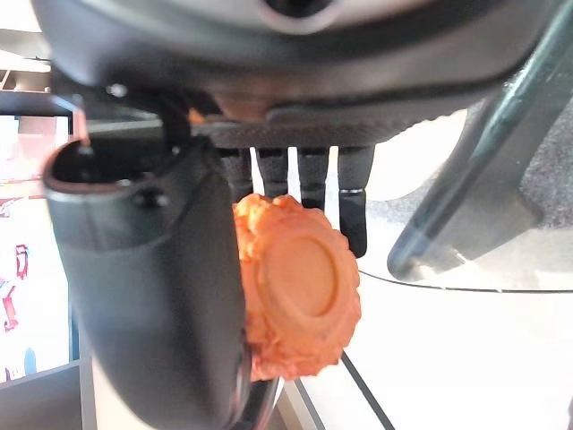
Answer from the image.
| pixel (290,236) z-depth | 11 cm |
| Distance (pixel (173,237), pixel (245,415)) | 8 cm |
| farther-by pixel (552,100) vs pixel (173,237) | 12 cm |
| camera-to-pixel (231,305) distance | 6 cm |
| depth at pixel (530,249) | 20 cm |
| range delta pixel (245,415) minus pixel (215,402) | 3 cm |
